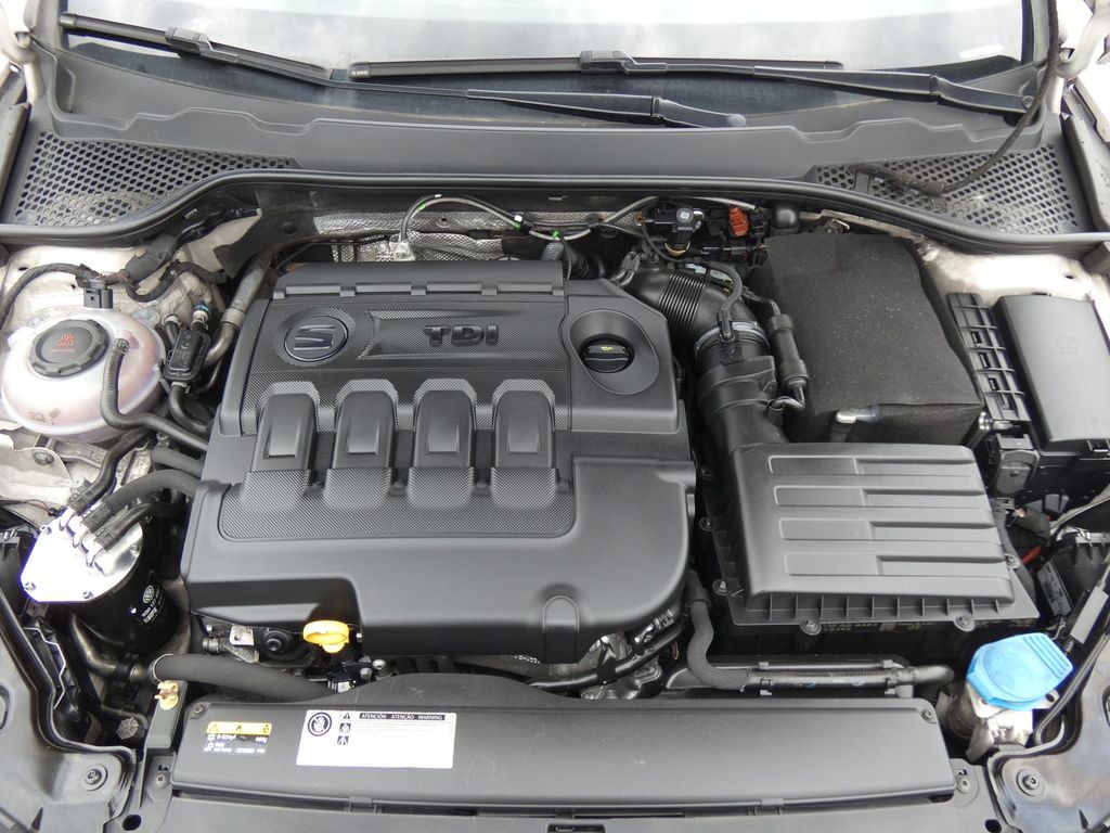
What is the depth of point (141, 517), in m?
0.846
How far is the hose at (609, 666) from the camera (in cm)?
88.5
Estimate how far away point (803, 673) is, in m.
0.846
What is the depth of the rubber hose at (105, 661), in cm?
92.0
